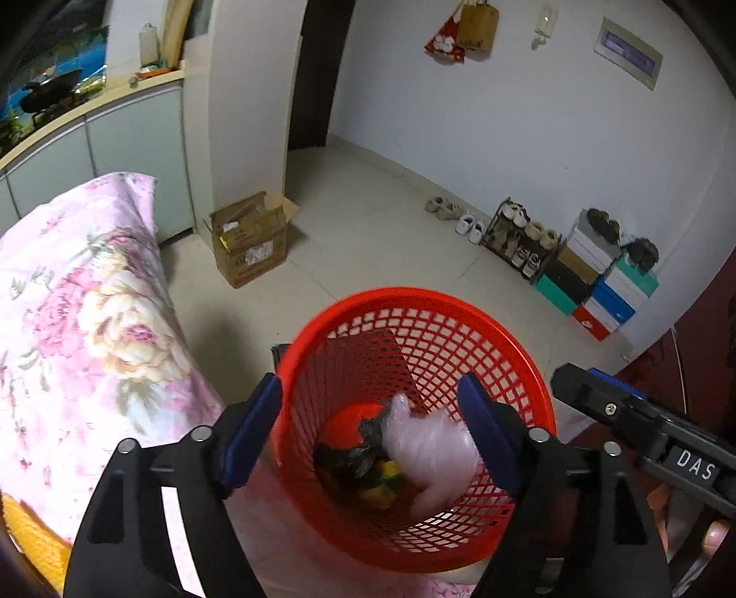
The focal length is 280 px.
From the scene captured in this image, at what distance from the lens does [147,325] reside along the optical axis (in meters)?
0.145

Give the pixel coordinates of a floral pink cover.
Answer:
(88, 322)

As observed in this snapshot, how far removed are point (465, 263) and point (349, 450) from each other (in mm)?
1300

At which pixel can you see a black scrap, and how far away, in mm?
[354, 453], 256 mm

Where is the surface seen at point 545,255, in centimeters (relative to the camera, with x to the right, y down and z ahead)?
(98.1, -27.5, 132.5)

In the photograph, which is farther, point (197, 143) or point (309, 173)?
point (309, 173)

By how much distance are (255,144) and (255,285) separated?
0.530 m

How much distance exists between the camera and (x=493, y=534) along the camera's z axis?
123 mm

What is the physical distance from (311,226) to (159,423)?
130.9cm

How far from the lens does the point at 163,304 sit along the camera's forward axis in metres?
0.194

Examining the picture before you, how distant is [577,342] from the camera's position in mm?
1231

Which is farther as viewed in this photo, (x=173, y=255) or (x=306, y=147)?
(x=306, y=147)

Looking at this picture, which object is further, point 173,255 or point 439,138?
point 439,138

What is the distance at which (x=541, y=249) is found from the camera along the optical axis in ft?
4.312

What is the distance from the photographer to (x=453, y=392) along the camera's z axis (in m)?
0.272

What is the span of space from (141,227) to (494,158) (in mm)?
1761

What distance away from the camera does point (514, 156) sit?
4.373ft

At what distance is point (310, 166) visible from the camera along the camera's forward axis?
176.7cm

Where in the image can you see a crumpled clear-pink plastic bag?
[430,456]

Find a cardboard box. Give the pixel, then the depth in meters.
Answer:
[251,239], 0.914 meters

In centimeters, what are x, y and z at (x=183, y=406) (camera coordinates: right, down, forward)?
(-10.1, 5.6, 12.5)

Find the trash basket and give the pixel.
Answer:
(416,414)
